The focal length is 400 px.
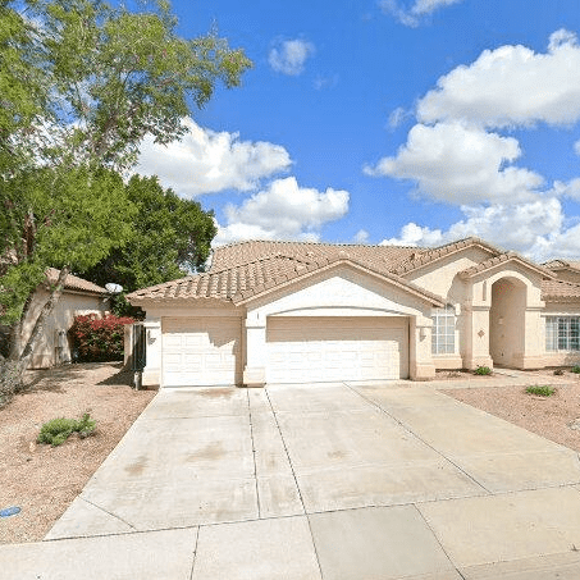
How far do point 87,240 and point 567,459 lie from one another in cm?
1198

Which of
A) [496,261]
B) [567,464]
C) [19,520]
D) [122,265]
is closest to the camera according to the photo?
[19,520]

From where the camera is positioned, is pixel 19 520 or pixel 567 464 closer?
pixel 19 520

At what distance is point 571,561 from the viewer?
378cm

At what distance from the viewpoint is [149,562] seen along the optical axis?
4067mm

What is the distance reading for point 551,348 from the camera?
16432mm

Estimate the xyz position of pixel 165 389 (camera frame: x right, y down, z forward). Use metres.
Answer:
(-3.80, 3.15, 12.64)

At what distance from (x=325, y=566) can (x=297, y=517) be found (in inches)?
38.0

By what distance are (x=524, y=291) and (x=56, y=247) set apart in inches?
647

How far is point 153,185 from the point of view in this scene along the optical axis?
27.2 meters

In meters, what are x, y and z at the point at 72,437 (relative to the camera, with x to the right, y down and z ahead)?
(-4.18, 2.89, 7.99)

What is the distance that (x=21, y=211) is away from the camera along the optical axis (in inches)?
429

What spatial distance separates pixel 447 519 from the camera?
15.2ft

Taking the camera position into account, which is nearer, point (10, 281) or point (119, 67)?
point (10, 281)

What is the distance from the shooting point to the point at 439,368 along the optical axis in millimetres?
15535

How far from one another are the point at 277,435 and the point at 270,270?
25.9 feet

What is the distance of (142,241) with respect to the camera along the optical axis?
25.1 metres

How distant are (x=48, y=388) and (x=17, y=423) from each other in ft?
12.5

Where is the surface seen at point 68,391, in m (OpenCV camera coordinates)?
(-6.57, 3.09, 12.45)

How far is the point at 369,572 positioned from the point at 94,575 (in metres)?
2.69

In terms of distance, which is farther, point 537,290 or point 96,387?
point 537,290

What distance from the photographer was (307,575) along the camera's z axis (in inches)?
148

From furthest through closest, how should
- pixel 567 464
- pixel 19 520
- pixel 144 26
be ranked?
pixel 144 26 → pixel 567 464 → pixel 19 520
